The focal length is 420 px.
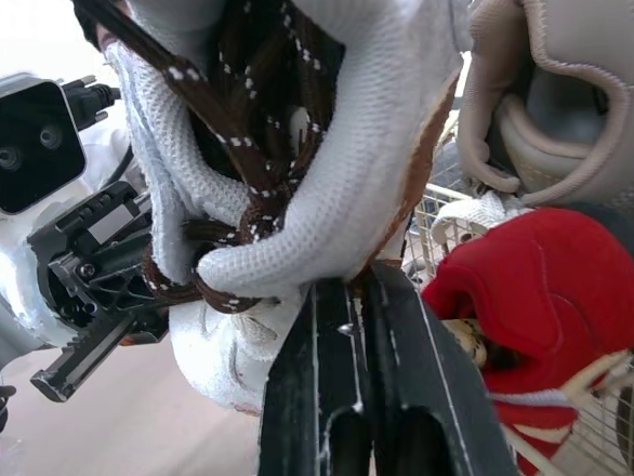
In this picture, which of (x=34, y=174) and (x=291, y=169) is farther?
(x=34, y=174)

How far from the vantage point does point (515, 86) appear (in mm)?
174

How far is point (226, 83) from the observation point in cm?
7.5

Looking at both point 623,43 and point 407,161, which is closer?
point 407,161

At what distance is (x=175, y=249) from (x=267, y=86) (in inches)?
1.52

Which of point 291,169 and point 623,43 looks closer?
point 291,169

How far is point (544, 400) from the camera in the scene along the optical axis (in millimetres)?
135

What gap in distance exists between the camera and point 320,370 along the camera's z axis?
0.060 metres

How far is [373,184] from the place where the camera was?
0.214ft

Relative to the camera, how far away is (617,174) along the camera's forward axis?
14.5 centimetres

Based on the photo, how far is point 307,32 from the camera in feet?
0.219

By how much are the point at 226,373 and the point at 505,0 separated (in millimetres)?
148

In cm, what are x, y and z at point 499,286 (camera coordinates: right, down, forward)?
(5.6, 1.5, 13.1)

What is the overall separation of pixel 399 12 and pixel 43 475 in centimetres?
46.6

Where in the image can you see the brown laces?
(255, 158)

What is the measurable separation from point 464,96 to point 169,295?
14.5 cm

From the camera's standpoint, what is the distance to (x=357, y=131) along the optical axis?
6.3 cm

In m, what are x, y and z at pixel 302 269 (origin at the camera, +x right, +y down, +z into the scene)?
(-0.003, 0.006, 0.074)
